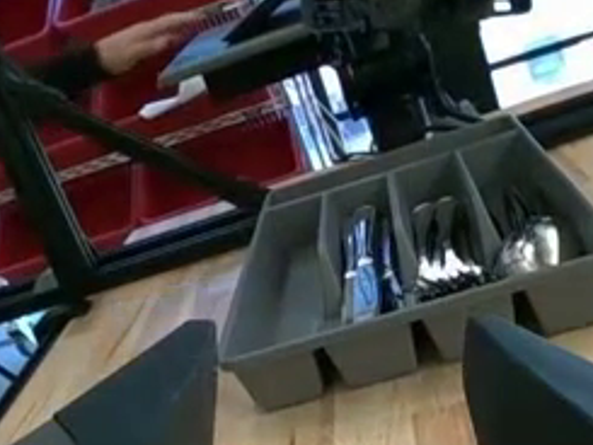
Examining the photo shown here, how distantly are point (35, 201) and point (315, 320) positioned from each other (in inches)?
13.82

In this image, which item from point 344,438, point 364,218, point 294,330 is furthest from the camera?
point 364,218

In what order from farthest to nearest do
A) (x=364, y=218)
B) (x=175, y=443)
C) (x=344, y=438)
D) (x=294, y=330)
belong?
1. (x=364, y=218)
2. (x=294, y=330)
3. (x=344, y=438)
4. (x=175, y=443)

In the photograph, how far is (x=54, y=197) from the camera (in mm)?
778

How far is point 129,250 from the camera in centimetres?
83.4

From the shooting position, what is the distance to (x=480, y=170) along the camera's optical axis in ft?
2.188

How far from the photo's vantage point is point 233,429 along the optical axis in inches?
18.66

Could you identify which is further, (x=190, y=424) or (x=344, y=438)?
(x=344, y=438)

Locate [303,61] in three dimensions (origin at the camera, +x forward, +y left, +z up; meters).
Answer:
(1.001, -0.009, 0.205)

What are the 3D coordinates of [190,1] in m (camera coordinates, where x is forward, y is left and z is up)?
(2.367, 0.323, 0.669)

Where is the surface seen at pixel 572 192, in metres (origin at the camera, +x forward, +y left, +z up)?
(0.506, -0.176, 0.019)

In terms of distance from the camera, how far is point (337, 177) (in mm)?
702

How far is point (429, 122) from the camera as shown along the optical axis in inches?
29.65

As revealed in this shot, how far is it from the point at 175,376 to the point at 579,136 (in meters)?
0.721

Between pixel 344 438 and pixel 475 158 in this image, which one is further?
pixel 475 158

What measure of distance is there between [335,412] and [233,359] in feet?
0.218

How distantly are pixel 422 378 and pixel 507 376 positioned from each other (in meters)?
0.376

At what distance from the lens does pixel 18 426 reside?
1.916ft

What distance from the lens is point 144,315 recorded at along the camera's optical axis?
27.68 inches

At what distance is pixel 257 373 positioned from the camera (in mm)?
460

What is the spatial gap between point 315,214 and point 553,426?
613 mm

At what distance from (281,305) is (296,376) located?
0.152 metres
